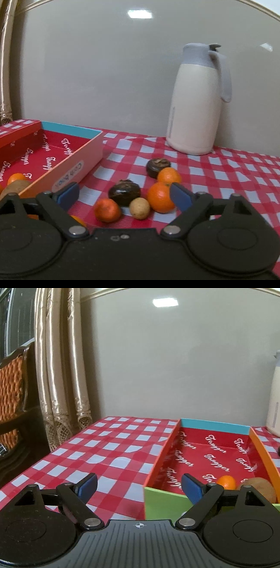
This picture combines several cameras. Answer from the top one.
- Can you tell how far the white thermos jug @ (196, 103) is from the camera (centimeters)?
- Estimated at 33.3 cm.
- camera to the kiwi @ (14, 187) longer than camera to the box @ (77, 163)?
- No
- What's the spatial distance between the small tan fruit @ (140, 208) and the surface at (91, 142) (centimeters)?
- Estimated: 13.4 cm.
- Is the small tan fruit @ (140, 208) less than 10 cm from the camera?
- No
